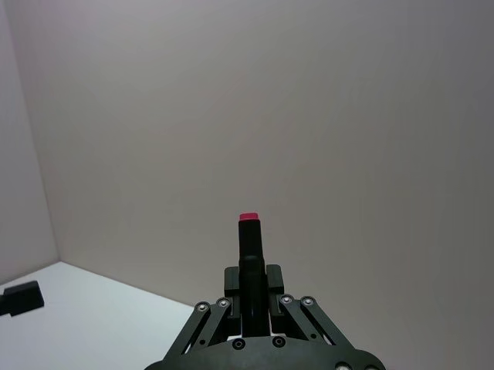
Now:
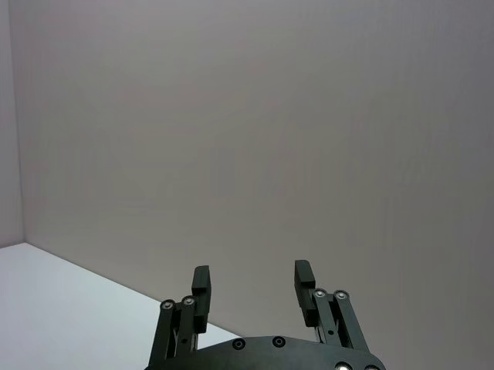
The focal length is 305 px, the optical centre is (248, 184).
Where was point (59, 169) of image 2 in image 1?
[75, 196]
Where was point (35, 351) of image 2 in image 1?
[84, 349]
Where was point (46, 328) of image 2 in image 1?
[90, 331]
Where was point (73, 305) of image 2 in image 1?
[108, 310]
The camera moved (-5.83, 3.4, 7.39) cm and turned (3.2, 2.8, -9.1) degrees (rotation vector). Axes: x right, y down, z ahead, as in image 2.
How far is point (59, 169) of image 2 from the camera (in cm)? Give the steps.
In image 1: (75, 196)
Lens distortion: small
With the camera's turn undone = (75, 196) rotated by (-3.2, -2.8, 9.1) degrees = (53, 184)
Parallax in y = 184 - 169 = 15 px
Pixels from centre = 184 - 184 = 0 px
Depth = (focal length * move down - pixels from centre * move ahead) / parallax = (305 * 3.4 - 0 * 7.39) / 15 = (1037 - 0) / 15 = 1037 / 15 = 69.1 cm
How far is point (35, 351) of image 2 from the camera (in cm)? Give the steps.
In image 1: (84, 349)
Lens distortion: small
With the camera's turn undone = (84, 349) rotated by (-3.2, -2.8, 9.1) degrees = (32, 346)
Parallax in y = 346 - 351 = -5 px, too small to triangulate
Depth: about 44.3 cm
